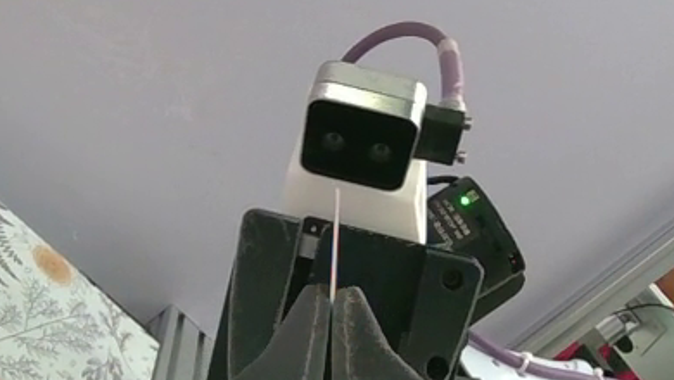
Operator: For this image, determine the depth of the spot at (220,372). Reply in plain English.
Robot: The spot at (220,372) sits 10.3 inches from the camera.
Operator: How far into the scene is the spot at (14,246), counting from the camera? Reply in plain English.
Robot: Along the camera's viewing axis, the spot at (14,246) is 23.7 inches out.
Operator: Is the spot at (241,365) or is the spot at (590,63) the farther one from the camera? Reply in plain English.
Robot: Ranking the spot at (241,365) and the spot at (590,63) by depth, the farther comes out as the spot at (590,63).
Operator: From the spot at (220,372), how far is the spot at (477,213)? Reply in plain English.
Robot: distance from the spot at (220,372) to the spot at (477,213) is roughly 6.1 inches
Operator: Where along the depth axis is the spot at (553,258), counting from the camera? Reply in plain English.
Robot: From the lens, the spot at (553,258) is about 31.3 inches away.
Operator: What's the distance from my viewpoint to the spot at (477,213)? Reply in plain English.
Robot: The spot at (477,213) appears at a camera distance of 14.1 inches.
